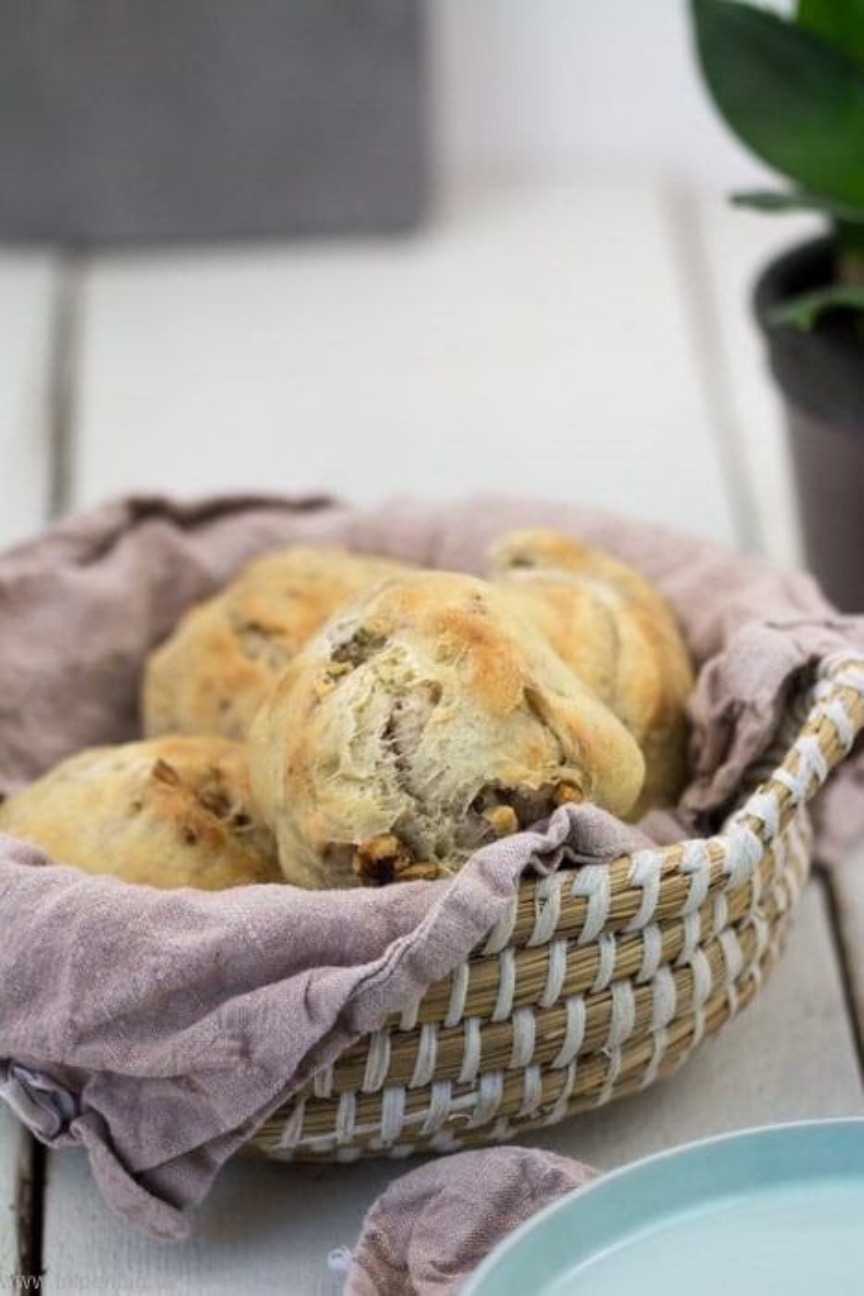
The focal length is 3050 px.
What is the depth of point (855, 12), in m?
0.84
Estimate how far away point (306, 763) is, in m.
0.65
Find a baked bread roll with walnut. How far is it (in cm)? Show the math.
Position in the image: (428, 737)
Endpoints: (254, 778), (594, 697)
Size in pixels = sqrt((594 - 254)**2 + (778 - 697)**2) = 350 px
Physical size ~ 7.4 cm
Depth = focal length * physical size / size in pixels = 3050 * 7.4 / 350 = 64.5 cm
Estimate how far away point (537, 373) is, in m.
1.09
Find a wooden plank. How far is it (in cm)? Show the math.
Position in the image: (413, 363)
Endpoints: (80, 374), (691, 352)
Size in pixels = sqrt((691 - 80)**2 + (374 - 352)**2) = 611 px
Physical size ~ 22.1 cm
Depth = focal length * physical size / size in pixels = 3050 * 22.1 / 611 = 110.3 cm
